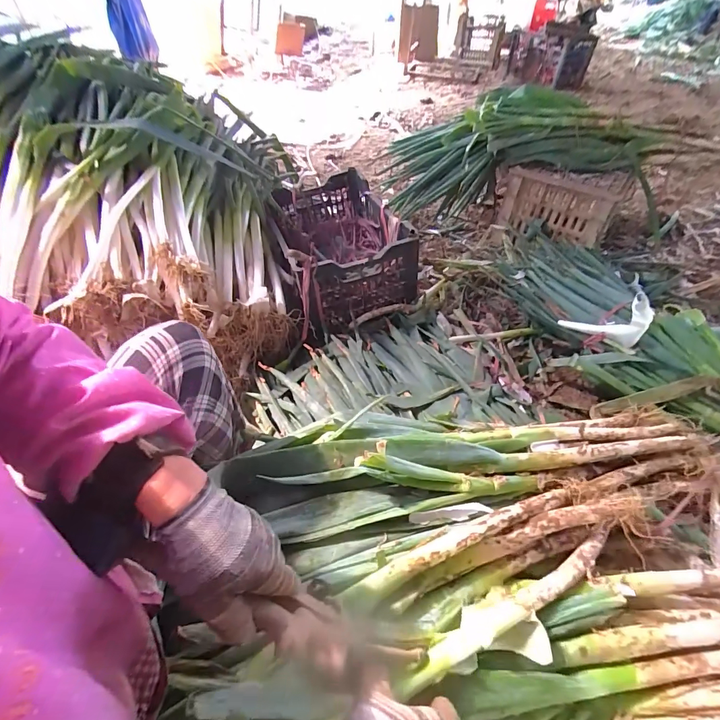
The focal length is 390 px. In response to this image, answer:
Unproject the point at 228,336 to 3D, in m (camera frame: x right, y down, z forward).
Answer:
(-0.304, -0.054, 0.904)

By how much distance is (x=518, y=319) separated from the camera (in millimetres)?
1098

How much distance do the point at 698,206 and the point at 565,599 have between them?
181.2 cm

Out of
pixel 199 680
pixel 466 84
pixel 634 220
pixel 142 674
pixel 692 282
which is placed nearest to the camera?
pixel 142 674

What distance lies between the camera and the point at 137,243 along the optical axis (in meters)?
0.898

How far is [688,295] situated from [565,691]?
4.167 ft

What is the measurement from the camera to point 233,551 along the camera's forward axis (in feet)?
0.956

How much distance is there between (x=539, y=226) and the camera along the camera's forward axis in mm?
1272

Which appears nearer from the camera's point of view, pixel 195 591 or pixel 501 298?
pixel 195 591

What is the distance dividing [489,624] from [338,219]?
1170 mm

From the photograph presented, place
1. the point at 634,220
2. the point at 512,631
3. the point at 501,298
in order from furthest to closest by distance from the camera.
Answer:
1. the point at 634,220
2. the point at 501,298
3. the point at 512,631

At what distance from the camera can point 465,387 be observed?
2.896 ft

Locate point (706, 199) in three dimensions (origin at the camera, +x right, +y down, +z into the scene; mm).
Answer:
(1459, -674, 1639)

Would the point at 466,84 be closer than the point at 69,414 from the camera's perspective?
No

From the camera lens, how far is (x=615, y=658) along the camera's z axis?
459mm

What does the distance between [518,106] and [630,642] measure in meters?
1.276

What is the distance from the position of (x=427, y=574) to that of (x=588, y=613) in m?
0.199

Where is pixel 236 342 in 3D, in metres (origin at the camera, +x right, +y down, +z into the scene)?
(-0.288, -0.040, 0.912)

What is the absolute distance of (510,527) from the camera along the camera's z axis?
541 millimetres

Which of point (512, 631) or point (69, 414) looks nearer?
point (69, 414)

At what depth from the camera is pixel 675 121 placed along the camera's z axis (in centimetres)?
118.1

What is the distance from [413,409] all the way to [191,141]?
33.29 inches

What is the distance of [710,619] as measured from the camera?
1.629 ft
